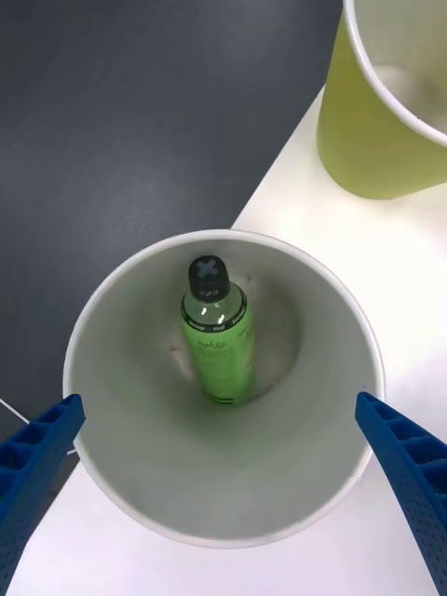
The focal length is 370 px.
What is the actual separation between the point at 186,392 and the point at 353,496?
0.248 meters

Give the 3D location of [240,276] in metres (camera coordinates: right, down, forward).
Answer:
(0.021, -0.027, 0.417)

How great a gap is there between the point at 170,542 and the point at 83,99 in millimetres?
1150

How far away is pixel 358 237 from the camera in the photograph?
44.5cm

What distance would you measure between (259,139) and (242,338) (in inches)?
31.62

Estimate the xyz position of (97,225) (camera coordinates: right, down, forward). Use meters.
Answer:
(-0.369, -0.220, 1.078)

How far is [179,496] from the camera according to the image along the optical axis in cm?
27.2

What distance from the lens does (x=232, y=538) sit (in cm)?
23.9

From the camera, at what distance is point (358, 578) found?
1.508 feet

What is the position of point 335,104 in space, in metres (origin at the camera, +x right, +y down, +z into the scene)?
(0.097, -0.167, 0.310)

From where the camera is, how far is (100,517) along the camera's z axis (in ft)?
1.580

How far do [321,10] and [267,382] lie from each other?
3.188ft

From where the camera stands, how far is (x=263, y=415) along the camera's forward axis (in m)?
0.404

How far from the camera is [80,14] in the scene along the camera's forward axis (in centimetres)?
107.6

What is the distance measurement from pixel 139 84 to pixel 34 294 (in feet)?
2.357

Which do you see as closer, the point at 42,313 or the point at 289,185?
the point at 289,185

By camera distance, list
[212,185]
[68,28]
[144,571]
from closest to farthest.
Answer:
[144,571] → [212,185] → [68,28]

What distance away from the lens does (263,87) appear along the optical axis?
3.171ft

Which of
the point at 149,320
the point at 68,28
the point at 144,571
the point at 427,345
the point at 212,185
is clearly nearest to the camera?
the point at 149,320

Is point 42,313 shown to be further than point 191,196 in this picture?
Yes

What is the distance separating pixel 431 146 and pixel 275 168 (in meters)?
0.236

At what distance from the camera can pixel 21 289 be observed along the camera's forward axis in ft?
3.854

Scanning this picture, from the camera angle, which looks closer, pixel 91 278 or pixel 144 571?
pixel 144 571
